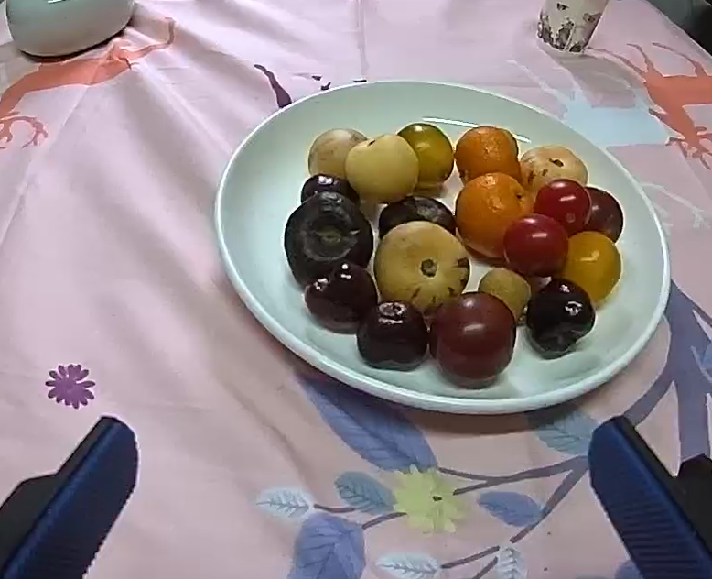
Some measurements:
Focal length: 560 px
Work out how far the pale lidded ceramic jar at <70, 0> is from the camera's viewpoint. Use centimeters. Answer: 43.3 cm
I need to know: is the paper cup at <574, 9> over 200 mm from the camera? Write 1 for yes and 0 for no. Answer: 1
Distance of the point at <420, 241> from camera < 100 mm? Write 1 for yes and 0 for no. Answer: 0
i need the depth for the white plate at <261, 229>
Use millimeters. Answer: 307 mm
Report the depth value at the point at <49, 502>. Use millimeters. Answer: 79 mm
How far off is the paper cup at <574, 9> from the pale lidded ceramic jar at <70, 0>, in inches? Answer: 19.0 in
